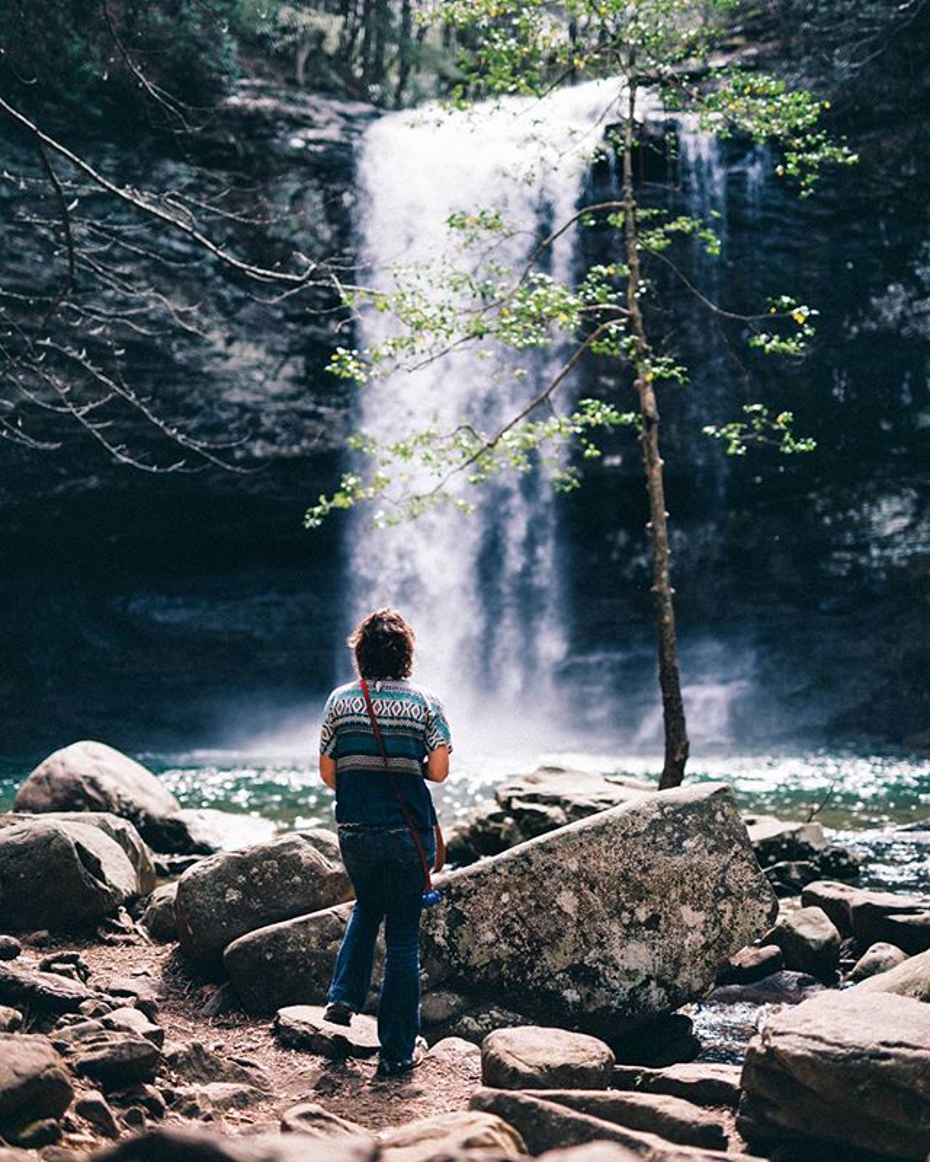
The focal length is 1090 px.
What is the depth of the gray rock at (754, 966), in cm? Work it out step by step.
Edges: (718, 976), (783, 959)
Actual span ≈ 39.0 cm
Apparent span = √((783 - 718)² + (976 - 959)²) = 67 px
Depth = focal length · actual span / apparent span = 1090 · 39.0 / 67 = 634.5 cm
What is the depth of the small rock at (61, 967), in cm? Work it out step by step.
Edges: (40, 961), (90, 974)
Actual span ≈ 25.7 cm
Apparent span = √((90 - 40)² + (974 - 961)²) = 52 px
Depth = focal length · actual span / apparent span = 1090 · 25.7 / 52 = 538.7 cm
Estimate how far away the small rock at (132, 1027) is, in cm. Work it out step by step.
Edges: (103, 1016), (163, 1040)
Actual span ≈ 26.2 cm
Apparent span = √((163 - 103)² + (1040 - 1016)²) = 65 px
Depth = focal length · actual span / apparent span = 1090 · 26.2 / 65 = 439.4 cm
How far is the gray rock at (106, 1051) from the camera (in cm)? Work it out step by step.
Edges: (51, 1038), (159, 1072)
Actual span ≈ 39.8 cm
Apparent span = √((159 - 51)² + (1072 - 1038)²) = 113 px
Depth = focal length · actual span / apparent span = 1090 · 39.8 / 113 = 383.9 cm
